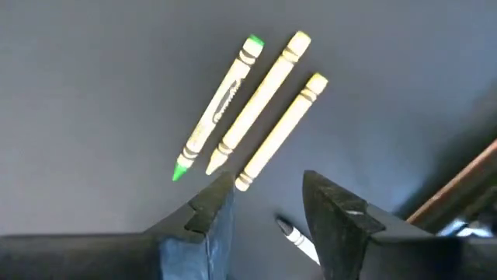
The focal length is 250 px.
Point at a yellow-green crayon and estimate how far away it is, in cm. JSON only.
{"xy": [251, 50], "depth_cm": 12.8}
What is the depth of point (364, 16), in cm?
12.5
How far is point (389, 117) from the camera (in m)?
0.149
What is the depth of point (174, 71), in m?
0.130
